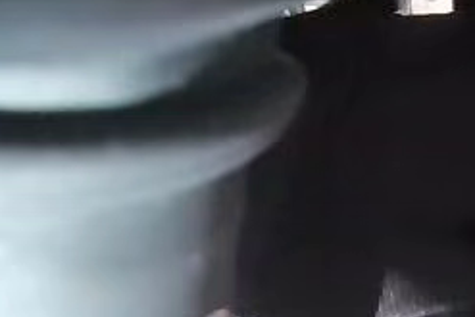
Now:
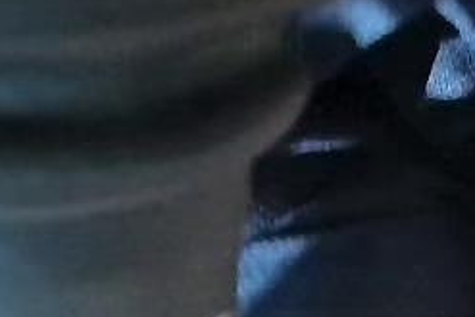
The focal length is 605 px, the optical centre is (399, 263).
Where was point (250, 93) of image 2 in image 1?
on the gripper
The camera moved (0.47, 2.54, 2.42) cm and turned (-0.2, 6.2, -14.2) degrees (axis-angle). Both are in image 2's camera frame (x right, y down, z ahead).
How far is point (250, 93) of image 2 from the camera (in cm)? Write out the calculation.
In image 1: it moves with the camera, so can't triangulate
Estimated depth ~ 6.0 cm
